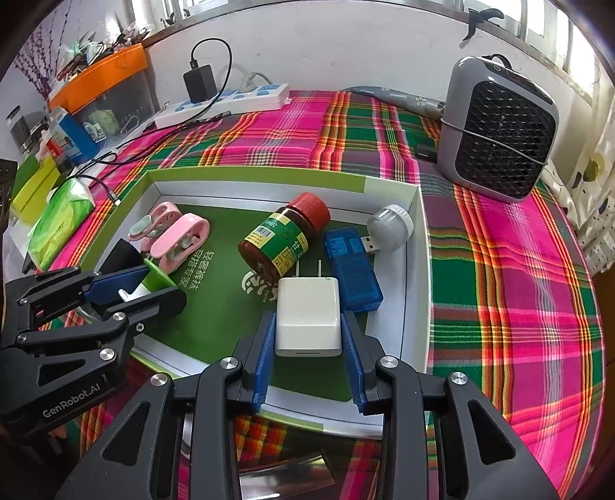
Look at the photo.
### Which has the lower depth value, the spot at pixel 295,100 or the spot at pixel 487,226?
The spot at pixel 487,226, I think.

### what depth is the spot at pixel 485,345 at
It's about 11.2 cm away.

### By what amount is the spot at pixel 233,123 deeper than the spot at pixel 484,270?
15.3 cm behind.

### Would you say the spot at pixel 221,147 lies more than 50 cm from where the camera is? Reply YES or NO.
NO

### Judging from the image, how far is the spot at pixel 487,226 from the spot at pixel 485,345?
That's roughly 10.9 cm.

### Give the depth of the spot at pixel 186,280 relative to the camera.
Somewhere near 15.2 cm.

